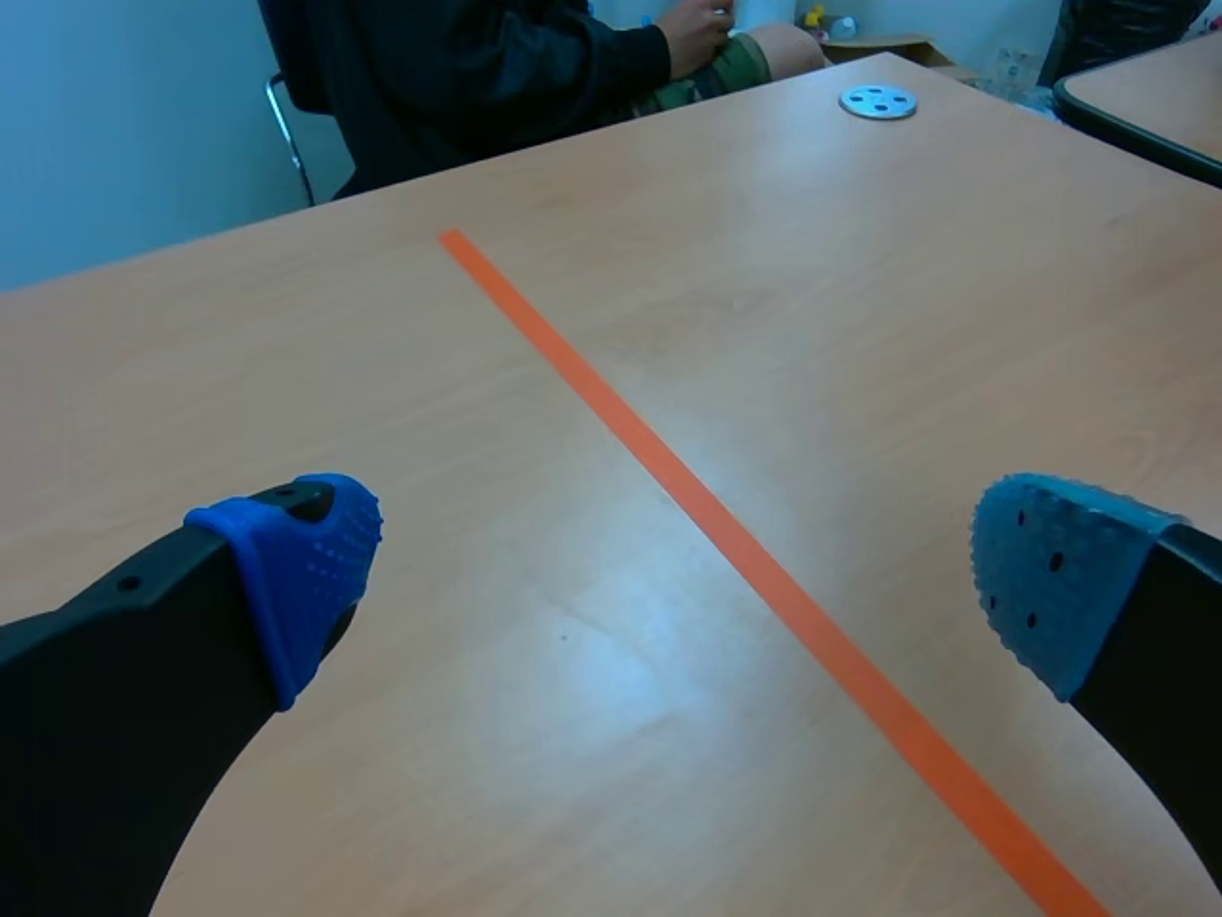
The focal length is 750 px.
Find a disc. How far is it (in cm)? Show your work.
Pixel: (879, 102)
Edges: (839, 102), (917, 102)
Size in the image = 917 - 839 = 78 px
Actual size ≈ 7.2 cm
Depth = focal length · actual size / size in the image = 750 · 7.2 / 78 = 69.2 cm
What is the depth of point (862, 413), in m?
0.43
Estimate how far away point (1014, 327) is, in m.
0.48
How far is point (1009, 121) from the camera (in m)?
0.67
